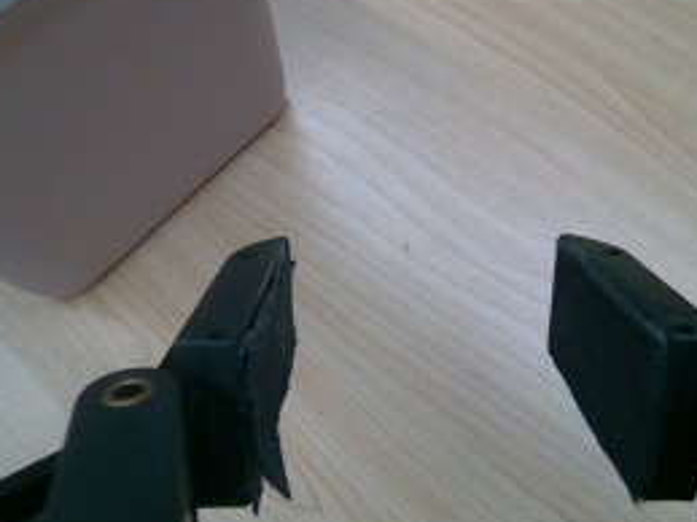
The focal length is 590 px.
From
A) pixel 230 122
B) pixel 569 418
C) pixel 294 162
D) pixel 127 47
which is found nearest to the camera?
pixel 127 47

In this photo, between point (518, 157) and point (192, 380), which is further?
point (518, 157)

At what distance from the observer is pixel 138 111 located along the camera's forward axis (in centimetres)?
20.6

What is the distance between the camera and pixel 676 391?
0.070m

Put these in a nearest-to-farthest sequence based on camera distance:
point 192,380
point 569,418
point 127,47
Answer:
point 192,380
point 127,47
point 569,418

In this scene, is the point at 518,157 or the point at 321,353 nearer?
the point at 321,353

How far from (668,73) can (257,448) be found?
0.942ft

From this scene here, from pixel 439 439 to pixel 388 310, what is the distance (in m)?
0.054

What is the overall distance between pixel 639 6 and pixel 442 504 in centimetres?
26.3

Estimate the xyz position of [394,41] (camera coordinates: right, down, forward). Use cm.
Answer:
(2.4, -11.2, 29.4)

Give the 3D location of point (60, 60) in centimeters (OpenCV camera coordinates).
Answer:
(-8.3, -5.8, 16.9)

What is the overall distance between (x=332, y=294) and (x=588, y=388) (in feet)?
0.537

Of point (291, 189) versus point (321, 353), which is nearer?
point (321, 353)

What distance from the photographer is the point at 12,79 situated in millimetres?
161

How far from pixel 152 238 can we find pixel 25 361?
70 millimetres

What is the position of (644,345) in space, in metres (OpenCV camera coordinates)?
(0.037, 0.011, 0.072)

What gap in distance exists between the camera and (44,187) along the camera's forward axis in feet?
0.647

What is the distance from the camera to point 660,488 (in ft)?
0.244

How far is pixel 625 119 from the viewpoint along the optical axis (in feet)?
0.880

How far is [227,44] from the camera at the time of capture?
0.716ft

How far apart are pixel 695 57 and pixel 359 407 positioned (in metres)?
0.236

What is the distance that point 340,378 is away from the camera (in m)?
0.233

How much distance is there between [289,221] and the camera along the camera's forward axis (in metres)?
0.260
